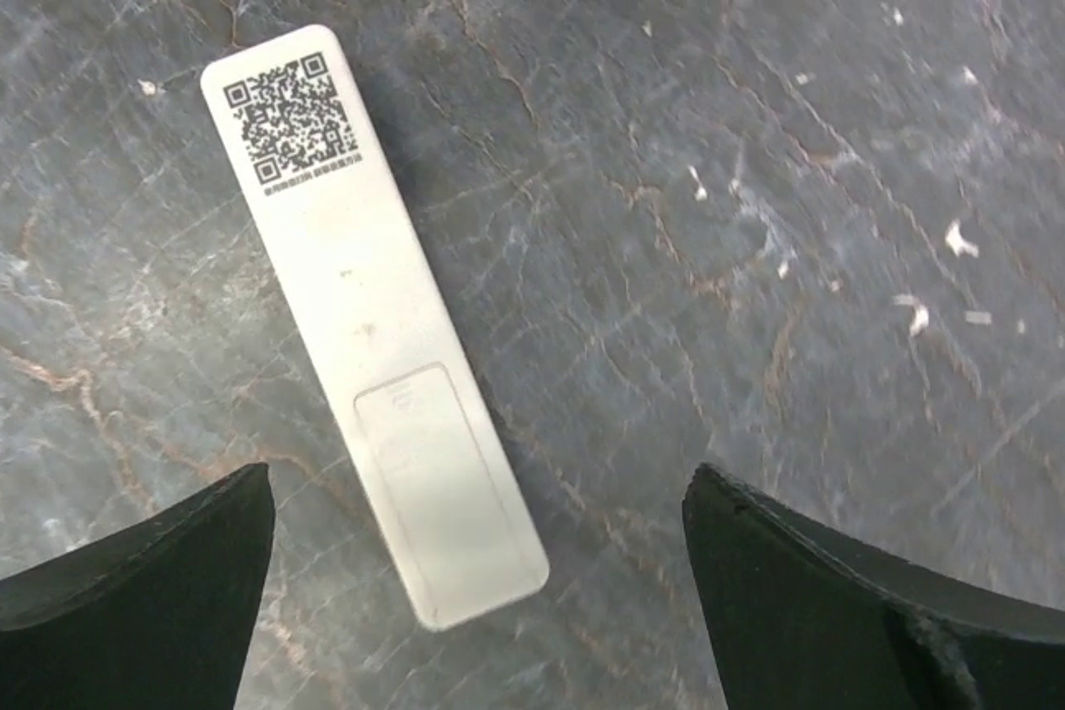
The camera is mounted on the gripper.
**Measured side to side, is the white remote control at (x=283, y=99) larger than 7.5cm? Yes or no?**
no

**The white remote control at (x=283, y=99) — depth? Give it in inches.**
approximately 6.7in

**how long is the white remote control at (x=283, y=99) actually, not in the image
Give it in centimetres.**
approximately 14.7cm

